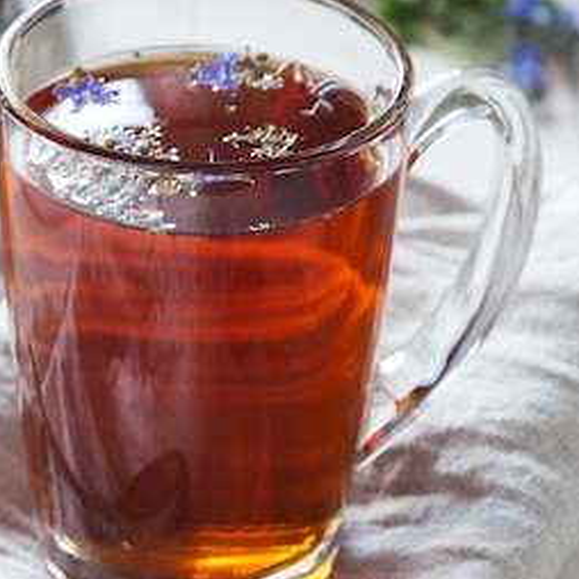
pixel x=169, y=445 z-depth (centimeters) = 67
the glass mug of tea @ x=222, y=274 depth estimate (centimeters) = 65
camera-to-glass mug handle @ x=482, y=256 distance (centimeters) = 70
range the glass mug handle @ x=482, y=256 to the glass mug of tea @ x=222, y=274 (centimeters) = 8
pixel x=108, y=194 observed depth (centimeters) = 65
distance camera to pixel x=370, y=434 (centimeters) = 71
